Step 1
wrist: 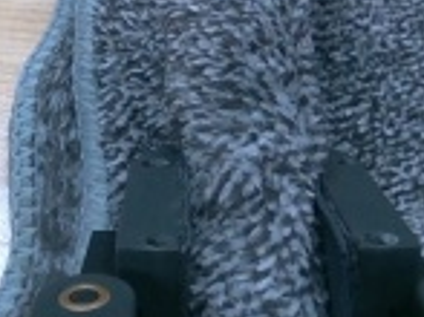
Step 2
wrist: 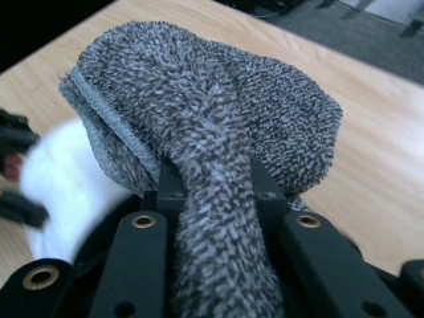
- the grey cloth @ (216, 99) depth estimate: 0.09 meters
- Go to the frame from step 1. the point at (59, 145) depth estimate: 0.09 meters
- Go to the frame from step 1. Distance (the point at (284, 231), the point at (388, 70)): 0.04 meters
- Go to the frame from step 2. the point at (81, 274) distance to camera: 0.06 meters
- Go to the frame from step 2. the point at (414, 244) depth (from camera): 0.24 meters
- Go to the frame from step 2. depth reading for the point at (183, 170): 0.08 meters
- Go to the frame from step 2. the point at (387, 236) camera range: 0.24 meters
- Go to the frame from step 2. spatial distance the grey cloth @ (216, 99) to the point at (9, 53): 0.57 meters
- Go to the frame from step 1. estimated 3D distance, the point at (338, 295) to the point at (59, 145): 0.05 meters
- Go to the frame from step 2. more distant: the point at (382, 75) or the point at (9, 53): the point at (9, 53)
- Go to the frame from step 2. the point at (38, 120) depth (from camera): 0.33 meters
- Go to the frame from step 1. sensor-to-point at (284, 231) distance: 0.08 meters
